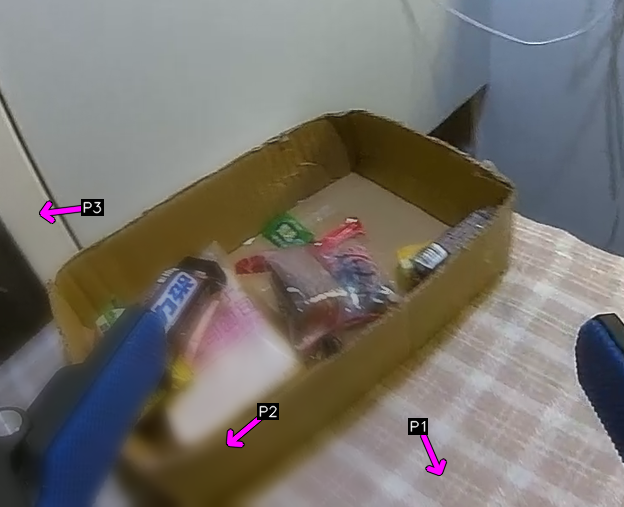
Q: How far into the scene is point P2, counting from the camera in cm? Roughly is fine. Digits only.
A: 22
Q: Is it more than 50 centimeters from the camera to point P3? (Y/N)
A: N
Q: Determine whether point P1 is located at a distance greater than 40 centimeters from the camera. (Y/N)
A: N
